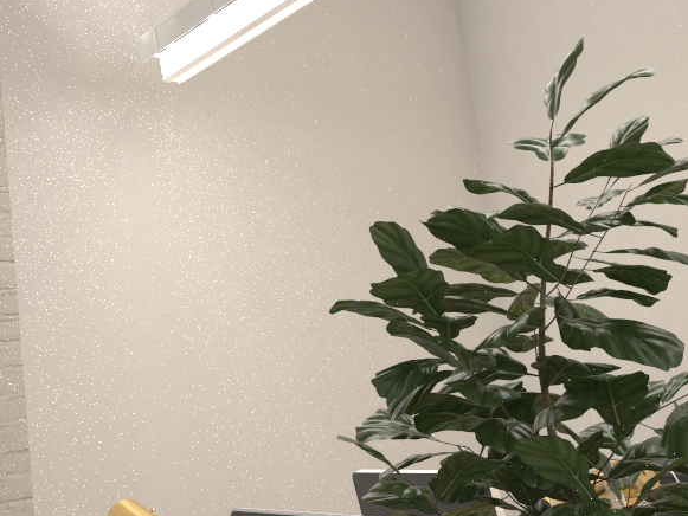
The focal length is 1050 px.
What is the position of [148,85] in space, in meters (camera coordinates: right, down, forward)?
(-0.65, -0.57, 3.44)

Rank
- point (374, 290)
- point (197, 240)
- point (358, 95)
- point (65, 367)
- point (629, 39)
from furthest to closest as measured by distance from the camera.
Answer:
point (358, 95) → point (629, 39) → point (197, 240) → point (65, 367) → point (374, 290)

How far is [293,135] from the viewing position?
3.77 m

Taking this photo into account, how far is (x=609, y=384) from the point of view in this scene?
105cm

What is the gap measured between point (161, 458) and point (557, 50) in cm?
209

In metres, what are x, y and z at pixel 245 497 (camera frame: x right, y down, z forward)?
(-0.32, 0.78, 3.42)

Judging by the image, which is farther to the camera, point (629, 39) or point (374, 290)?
point (629, 39)

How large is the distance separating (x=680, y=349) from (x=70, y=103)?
258 centimetres

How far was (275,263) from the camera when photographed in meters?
3.63

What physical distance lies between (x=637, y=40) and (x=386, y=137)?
972 mm

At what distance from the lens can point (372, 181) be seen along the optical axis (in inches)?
156

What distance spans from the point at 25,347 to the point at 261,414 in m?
0.84

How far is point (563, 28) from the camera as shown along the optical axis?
3947 millimetres

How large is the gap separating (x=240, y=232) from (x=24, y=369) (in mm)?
888

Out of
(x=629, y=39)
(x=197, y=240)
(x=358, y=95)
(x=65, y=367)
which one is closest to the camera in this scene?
(x=65, y=367)

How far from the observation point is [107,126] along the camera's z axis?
3.33 m

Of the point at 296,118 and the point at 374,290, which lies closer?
the point at 374,290

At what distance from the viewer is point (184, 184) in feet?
11.4

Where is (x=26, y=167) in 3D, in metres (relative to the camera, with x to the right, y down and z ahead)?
(-0.96, -0.27, 3.15)

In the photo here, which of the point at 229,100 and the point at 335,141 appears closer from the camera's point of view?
the point at 229,100

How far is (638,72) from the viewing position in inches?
43.1

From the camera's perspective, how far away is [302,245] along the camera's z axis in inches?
146

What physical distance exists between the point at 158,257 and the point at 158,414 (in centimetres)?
50
